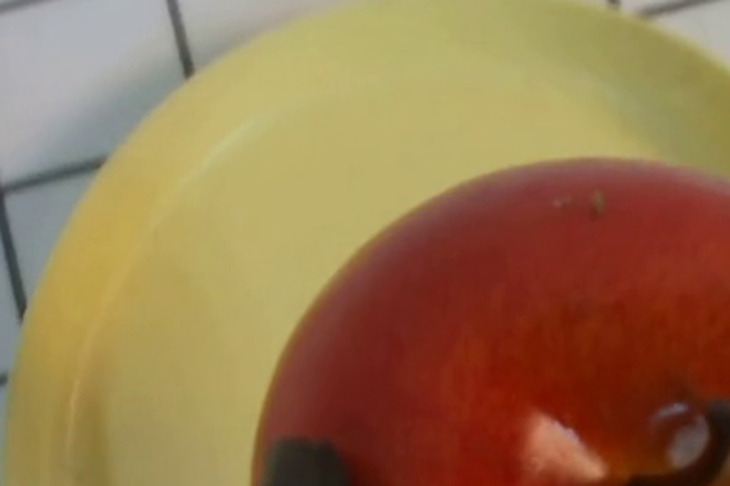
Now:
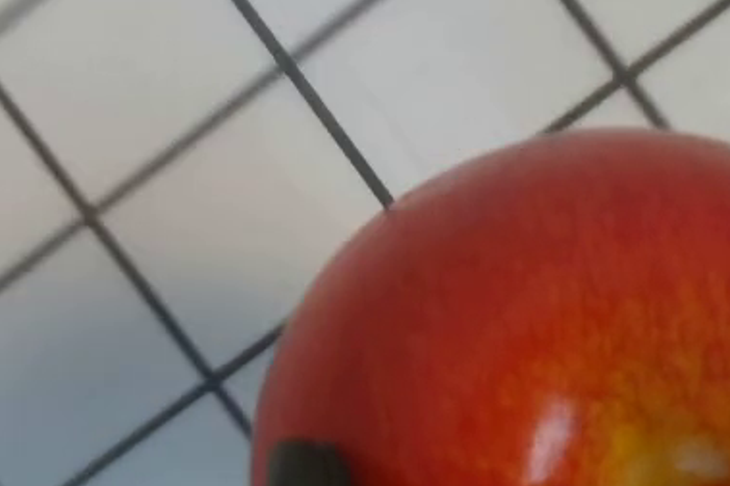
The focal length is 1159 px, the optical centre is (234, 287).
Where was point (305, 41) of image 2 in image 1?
out of view
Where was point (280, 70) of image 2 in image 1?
out of view
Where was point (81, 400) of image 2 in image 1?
out of view
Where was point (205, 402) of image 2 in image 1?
out of view
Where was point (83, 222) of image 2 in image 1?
out of view
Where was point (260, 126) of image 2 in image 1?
out of view
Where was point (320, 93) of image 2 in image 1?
out of view
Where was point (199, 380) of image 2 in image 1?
out of view
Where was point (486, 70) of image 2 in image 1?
out of view
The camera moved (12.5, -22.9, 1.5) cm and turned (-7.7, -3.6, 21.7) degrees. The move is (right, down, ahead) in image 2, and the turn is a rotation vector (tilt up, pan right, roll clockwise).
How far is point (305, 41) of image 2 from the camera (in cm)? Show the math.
Match in image 1: out of view, so can't triangulate
Depth ≈ 22.9 cm
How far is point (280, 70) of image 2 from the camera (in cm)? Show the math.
Match in image 1: out of view, so can't triangulate
Depth ≈ 23.0 cm
